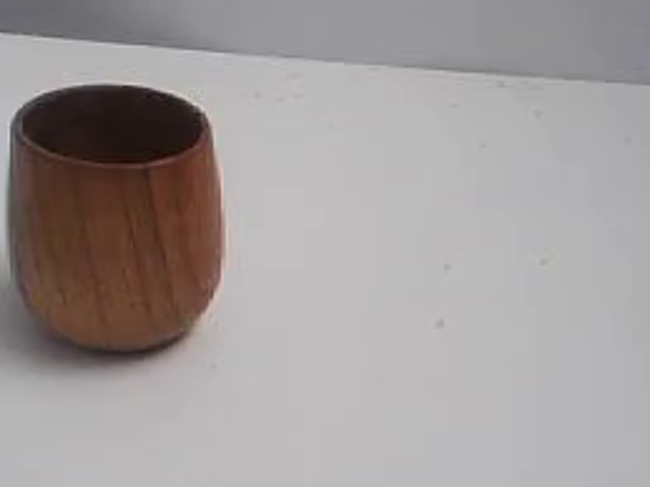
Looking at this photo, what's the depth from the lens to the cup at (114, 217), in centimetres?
I'd say 40.2 centimetres.
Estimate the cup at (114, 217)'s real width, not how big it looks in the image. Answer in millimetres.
I'd put it at 73 millimetres.
